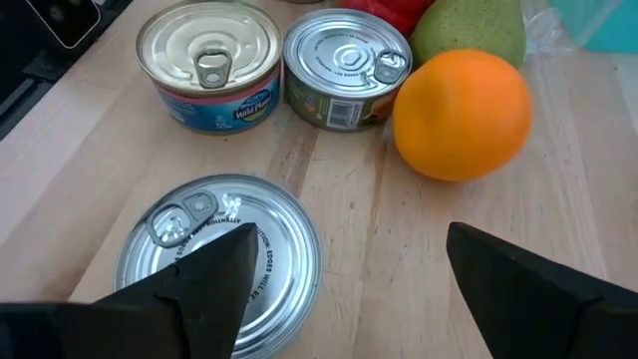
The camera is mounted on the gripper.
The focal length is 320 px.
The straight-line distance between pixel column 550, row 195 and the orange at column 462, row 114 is 4 inches.
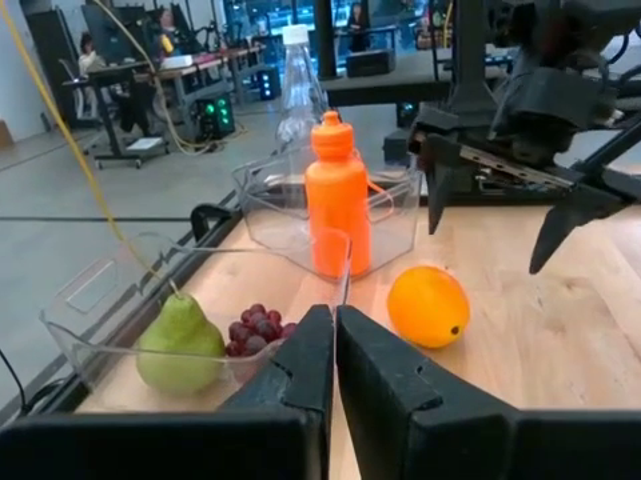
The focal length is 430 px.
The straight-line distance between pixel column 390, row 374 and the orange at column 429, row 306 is 13 inches.
